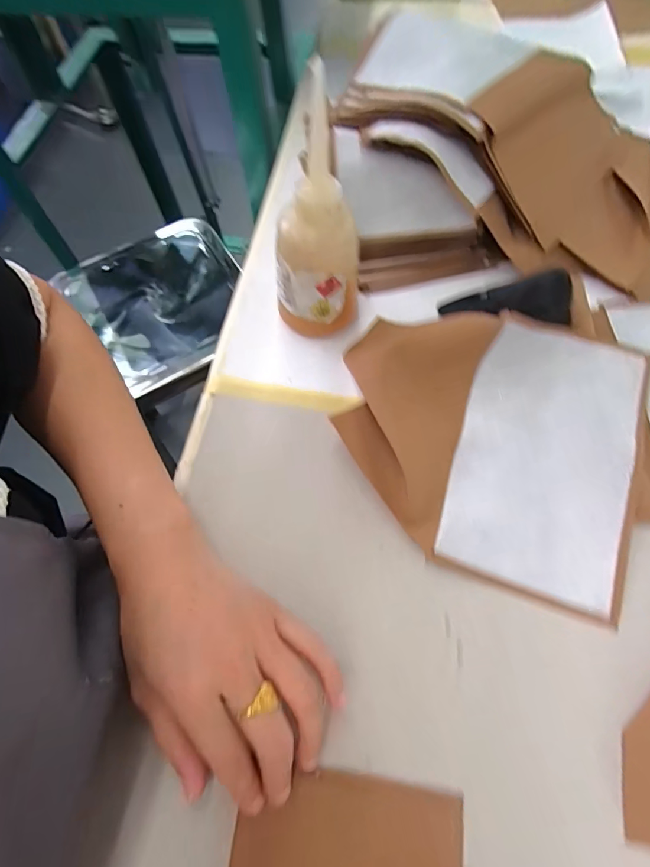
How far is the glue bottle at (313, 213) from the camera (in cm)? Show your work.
Opposite edges: (318, 56), (317, 337)
Physical size ≈ 19.1 cm
Size in pixels = √((318 - 317)² + (337 - 56)²) = 281 px
Focal length ≈ 460 px
Depth = focal length × physical size / size in pixels = 460 × 19.1 / 281 = 31.3 cm
